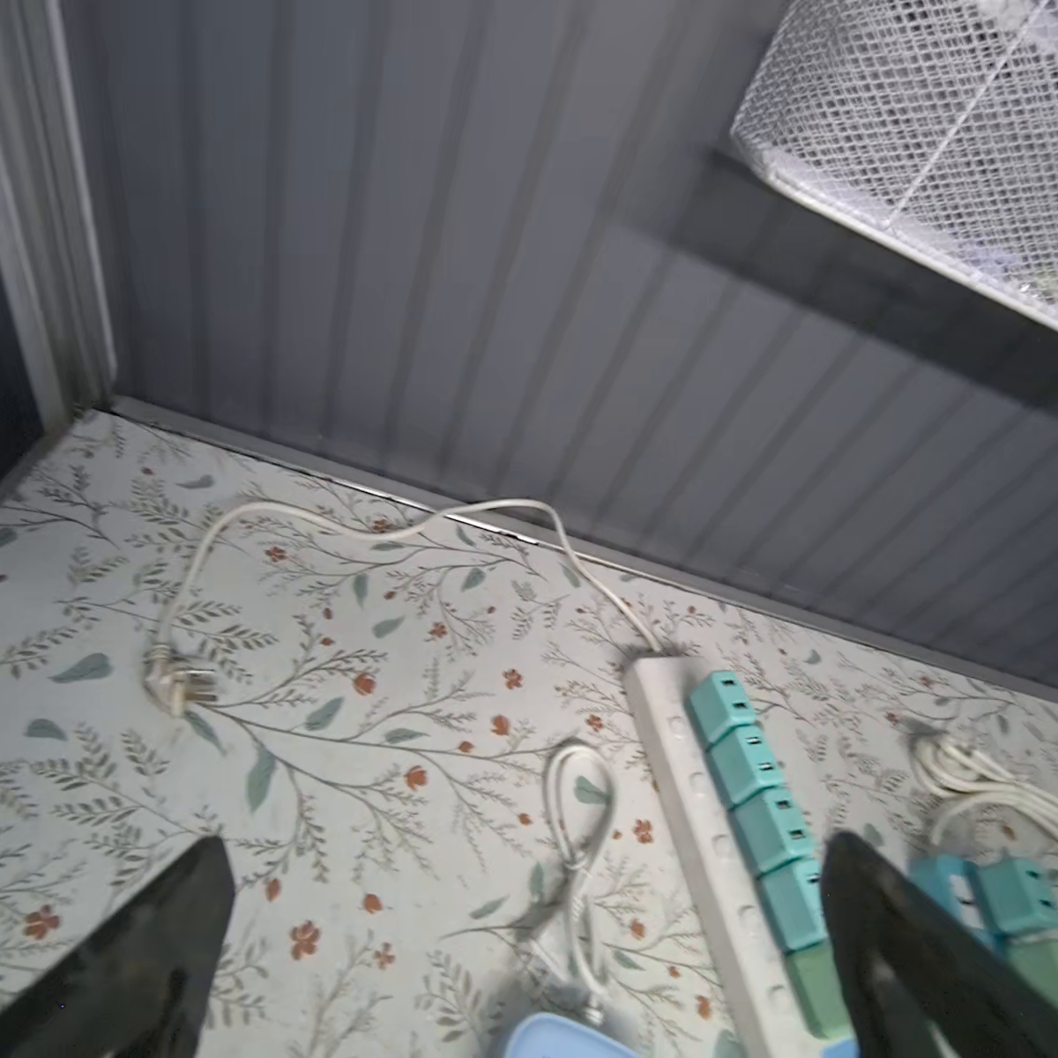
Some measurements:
Quick check: is the teal socket block seen at 774,835 less than 20 mm wide?
No
In the picture, does the path from the teal socket block seen at 774,835 to the white power strip go down or up?
Down
